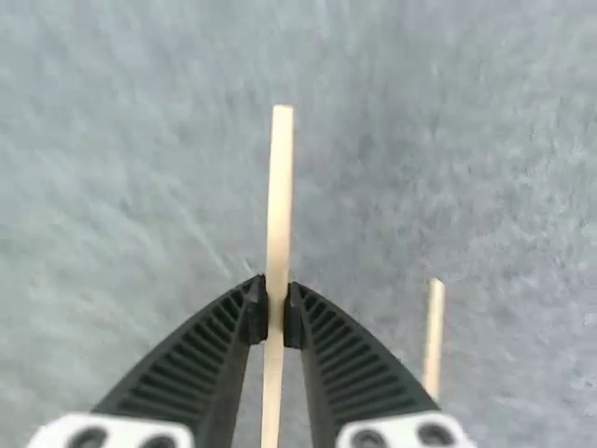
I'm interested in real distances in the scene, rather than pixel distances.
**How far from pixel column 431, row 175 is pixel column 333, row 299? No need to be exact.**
Close to 10 centimetres.

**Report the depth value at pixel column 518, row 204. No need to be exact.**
26 centimetres, roughly.

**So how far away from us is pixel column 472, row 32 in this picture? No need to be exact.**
27 centimetres.

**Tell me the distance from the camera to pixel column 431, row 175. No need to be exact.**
The camera is 26 centimetres from pixel column 431, row 175.

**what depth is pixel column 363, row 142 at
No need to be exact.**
Approximately 25 centimetres.

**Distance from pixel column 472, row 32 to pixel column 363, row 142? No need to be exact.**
Close to 10 centimetres.

